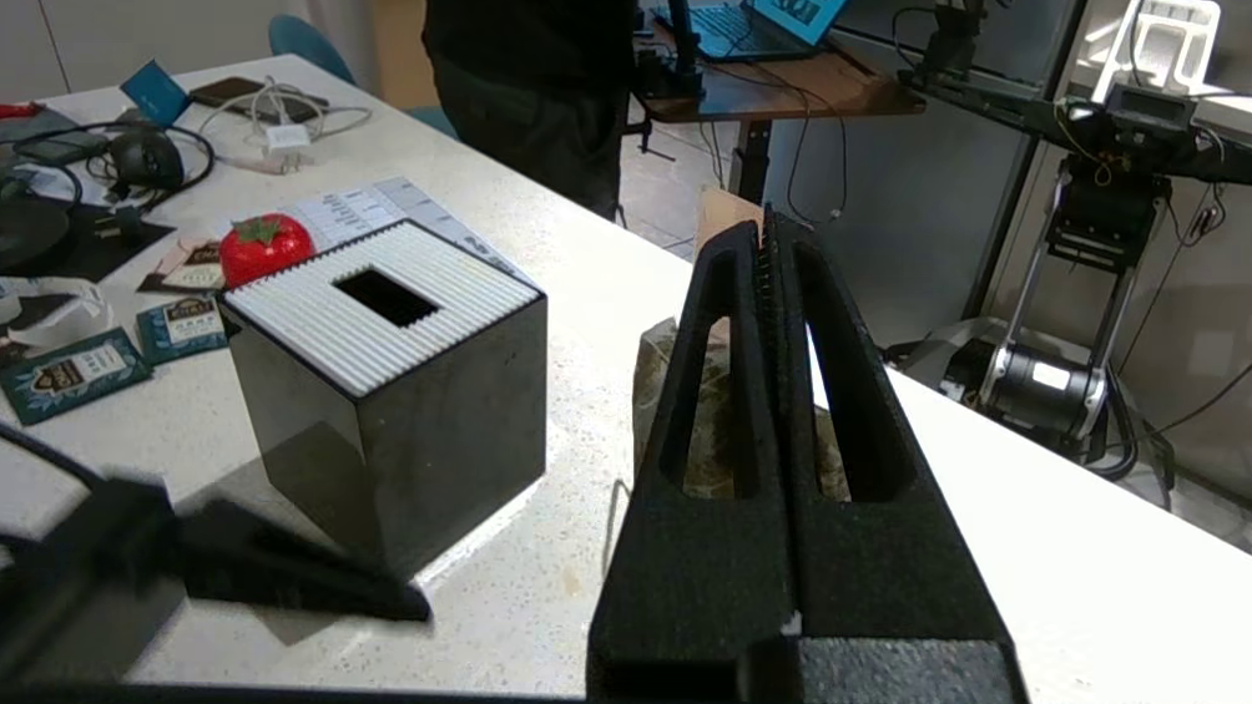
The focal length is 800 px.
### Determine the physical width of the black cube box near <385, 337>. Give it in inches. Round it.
About 8 in across.

